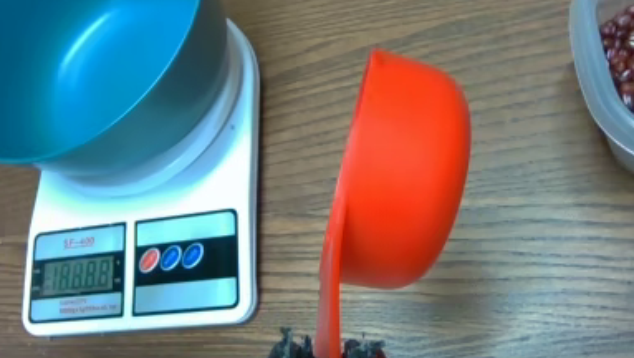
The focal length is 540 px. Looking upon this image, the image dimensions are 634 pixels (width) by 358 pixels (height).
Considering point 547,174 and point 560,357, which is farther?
point 547,174

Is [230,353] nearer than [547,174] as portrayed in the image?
No

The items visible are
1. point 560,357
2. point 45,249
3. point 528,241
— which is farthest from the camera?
point 45,249

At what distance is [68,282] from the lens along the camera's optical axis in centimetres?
33.3

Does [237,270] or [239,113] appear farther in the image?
[239,113]

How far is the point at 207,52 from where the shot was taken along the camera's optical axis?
283mm

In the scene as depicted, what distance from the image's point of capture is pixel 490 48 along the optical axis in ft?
1.052

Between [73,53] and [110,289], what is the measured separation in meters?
0.161

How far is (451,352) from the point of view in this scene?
0.267 metres

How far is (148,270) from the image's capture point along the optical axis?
31.8cm

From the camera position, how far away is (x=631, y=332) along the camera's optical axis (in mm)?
245

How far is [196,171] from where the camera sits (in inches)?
12.80

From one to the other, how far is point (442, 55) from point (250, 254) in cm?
16.8

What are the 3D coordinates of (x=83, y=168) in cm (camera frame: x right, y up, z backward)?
(-12.0, 0.6, -28.3)

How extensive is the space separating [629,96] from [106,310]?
30.0cm

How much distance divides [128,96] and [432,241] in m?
0.279

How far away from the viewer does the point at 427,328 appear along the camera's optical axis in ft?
0.901

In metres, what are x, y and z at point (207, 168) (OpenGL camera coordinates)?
(-0.065, 0.006, -0.324)

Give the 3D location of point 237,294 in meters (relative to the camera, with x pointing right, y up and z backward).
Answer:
(-0.043, -0.063, -0.297)

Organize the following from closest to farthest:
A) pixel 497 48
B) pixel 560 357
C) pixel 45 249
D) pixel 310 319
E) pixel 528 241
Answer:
pixel 560 357, pixel 528 241, pixel 310 319, pixel 497 48, pixel 45 249

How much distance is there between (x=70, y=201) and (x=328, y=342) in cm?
30.6

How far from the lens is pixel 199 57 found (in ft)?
0.905

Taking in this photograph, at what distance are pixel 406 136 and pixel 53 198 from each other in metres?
0.303
